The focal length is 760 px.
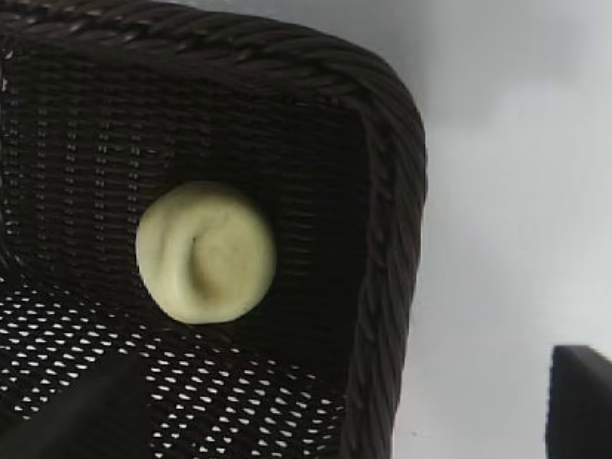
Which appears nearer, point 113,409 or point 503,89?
point 113,409

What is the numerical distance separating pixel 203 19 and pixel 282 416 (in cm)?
17.4

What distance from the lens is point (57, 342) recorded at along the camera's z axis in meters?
0.370

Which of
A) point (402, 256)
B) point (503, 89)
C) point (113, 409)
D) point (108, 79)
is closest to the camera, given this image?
point (113, 409)

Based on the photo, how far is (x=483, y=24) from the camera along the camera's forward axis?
0.292m

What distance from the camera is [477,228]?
0.307 meters

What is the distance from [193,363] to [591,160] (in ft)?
0.637

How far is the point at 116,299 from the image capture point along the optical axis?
0.382m

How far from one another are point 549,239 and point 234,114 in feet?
0.474

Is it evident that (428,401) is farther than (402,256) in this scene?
Yes

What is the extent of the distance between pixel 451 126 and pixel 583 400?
8.28 inches

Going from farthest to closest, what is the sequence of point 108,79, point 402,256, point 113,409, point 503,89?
point 108,79
point 503,89
point 402,256
point 113,409

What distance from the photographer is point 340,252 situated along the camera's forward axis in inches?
12.92

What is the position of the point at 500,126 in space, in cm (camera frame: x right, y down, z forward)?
(7.6, -4.1, 29.6)

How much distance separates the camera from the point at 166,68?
34.4cm

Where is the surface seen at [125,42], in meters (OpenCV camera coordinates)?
(-0.055, -0.058, 0.235)

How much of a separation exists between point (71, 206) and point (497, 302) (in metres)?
0.212

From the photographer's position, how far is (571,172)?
0.945ft

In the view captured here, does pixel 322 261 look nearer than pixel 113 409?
No

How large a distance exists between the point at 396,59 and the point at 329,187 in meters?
0.060

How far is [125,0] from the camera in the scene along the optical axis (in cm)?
23.5

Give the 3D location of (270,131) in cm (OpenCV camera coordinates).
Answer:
(-1.6, -4.3, 33.2)

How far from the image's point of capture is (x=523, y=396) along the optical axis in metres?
0.310
